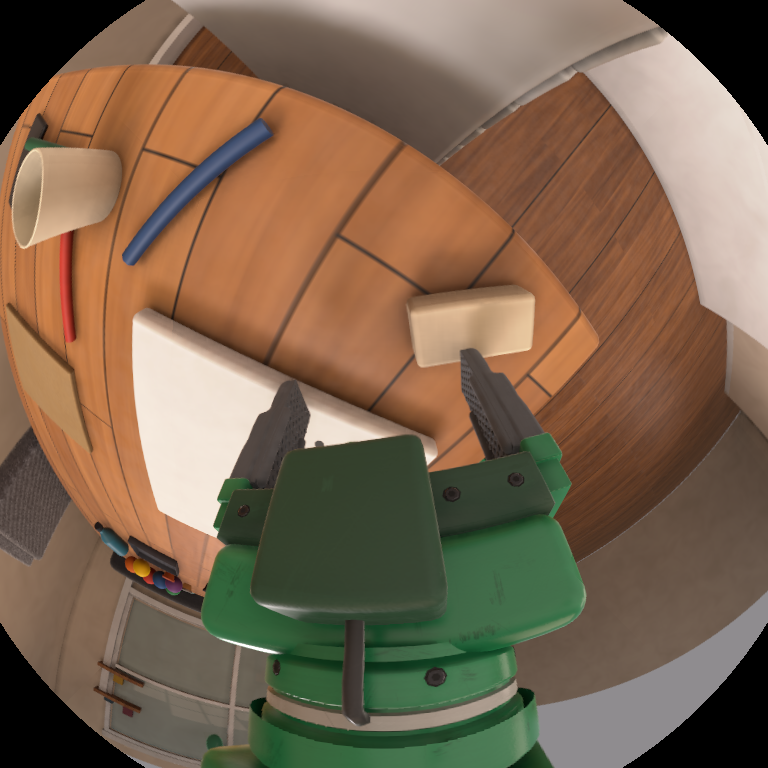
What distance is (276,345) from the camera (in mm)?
185

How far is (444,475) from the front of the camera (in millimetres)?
70

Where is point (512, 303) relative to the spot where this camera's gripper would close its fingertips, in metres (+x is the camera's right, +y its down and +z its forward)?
(0.078, -0.048, -0.014)

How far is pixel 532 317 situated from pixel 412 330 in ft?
0.253

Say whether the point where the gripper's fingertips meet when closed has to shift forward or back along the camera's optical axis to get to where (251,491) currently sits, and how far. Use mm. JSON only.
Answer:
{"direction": "back", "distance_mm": 83}

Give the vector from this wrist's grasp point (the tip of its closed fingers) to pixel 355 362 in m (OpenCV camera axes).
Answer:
(-0.018, -0.016, 0.037)

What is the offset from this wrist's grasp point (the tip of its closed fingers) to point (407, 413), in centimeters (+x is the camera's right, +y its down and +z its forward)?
(2.2, 2.4, 6.5)

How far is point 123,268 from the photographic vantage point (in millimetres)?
136

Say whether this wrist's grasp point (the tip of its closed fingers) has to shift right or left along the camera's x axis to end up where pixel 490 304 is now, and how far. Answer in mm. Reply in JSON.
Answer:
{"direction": "right", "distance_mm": 64}

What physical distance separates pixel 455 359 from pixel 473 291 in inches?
1.77

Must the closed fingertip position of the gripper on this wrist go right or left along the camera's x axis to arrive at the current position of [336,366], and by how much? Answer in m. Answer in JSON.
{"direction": "left", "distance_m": 0.032}

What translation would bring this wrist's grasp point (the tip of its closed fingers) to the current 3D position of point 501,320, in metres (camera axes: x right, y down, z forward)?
(0.073, -0.038, -0.008)

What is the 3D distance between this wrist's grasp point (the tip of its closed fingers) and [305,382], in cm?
7.4

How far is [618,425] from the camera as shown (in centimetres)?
139.5

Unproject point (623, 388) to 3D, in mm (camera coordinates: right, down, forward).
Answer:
(1467, 28, 1215)

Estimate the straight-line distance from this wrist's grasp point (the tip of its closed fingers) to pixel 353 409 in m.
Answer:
0.057

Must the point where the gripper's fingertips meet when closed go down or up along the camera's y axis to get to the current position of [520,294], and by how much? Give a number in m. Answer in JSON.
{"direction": "up", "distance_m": 0.054}

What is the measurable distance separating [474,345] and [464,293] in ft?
0.108

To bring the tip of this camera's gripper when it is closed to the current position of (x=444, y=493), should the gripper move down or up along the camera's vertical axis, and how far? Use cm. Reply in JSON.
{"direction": "down", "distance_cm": 2.8}

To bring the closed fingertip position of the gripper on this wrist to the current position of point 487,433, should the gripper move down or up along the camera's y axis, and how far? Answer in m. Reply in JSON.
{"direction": "down", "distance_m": 0.022}
